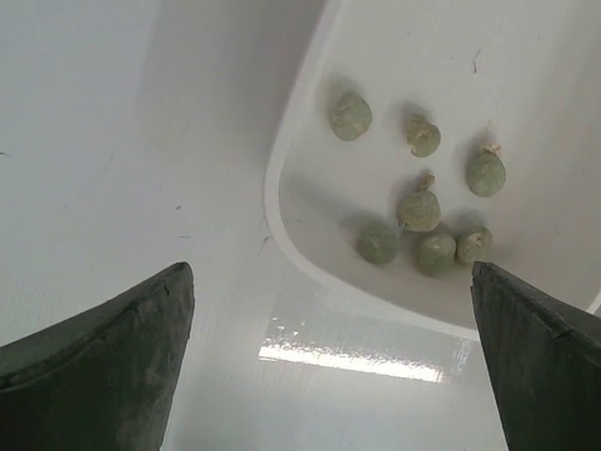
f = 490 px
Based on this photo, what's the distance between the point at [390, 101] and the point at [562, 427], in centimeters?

29.8 cm

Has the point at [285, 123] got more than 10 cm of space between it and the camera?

yes

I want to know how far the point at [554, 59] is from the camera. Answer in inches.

14.7 in

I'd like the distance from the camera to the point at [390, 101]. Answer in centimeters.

35.5 cm

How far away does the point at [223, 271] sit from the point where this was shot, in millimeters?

362 mm

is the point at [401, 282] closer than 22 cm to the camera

no

